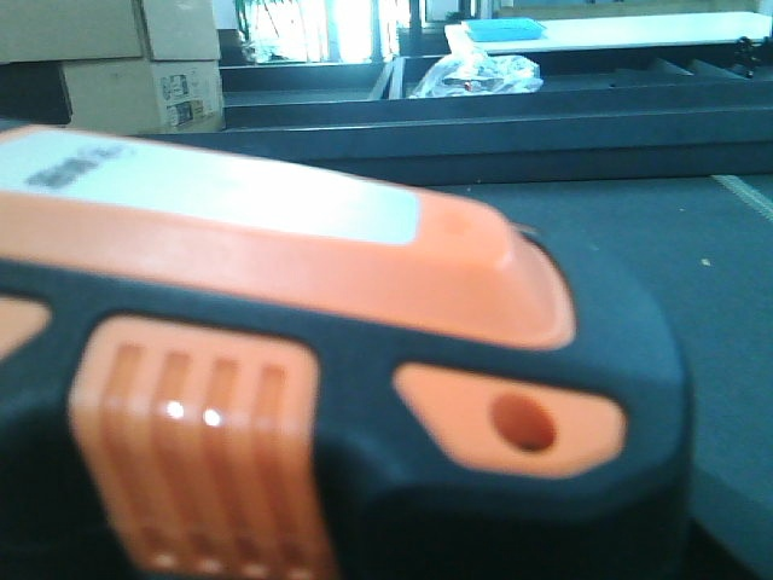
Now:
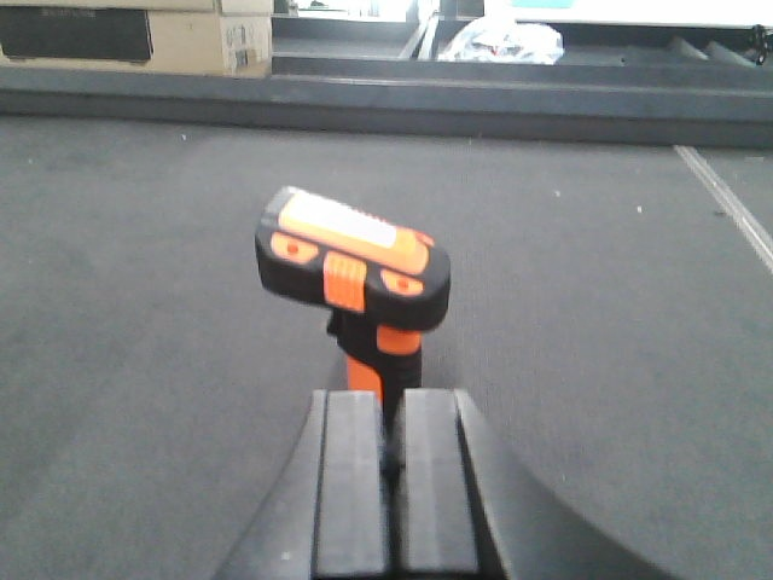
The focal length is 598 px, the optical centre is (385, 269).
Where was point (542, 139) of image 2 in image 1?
[555, 180]
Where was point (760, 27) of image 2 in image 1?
[746, 40]
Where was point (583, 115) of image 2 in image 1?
[602, 147]
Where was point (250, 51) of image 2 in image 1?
[195, 103]
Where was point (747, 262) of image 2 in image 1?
out of view
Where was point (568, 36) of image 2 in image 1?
[543, 66]
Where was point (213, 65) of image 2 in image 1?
[148, 122]
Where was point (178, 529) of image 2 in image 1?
out of view
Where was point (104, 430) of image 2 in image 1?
out of view
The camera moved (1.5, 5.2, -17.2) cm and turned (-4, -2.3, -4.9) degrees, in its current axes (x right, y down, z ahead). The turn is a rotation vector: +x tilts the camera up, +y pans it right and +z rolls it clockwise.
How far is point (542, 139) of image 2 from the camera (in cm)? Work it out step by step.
Match in image 1: (555, 180)
Lens distortion: small
With the camera's turn undone = (555, 180) rotated by (4, 2.3, 4.9) degrees = (593, 152)
Parallax in x = 593 - 542 = 51 px
Pixels from centre = 593 - 385 = 208 px
Depth = (focal length · move right - pixels from centre · move ahead) / parallax = (598 · 1.5 - 208 · (-17.2)) / 51 = (897 - (-3577.6)) / 51 = 4474.6 / 51 = 87.7 cm
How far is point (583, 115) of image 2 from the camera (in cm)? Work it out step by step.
Match in image 1: (602, 147)
Lens distortion: small
With the camera's turn undone = (602, 147) rotated by (4, 2.3, 4.9) degrees = (645, 121)
Parallax in x = 645 - 583 = 62 px
Pixels from centre = 645 - 385 = 260 px
Depth = (focal length · move right - pixels from centre · move ahead) / parallax = (598 · 1.5 - 260 · (-17.2)) / 62 = (897 - (-4472)) / 62 = 5369 / 62 = 86.6 cm
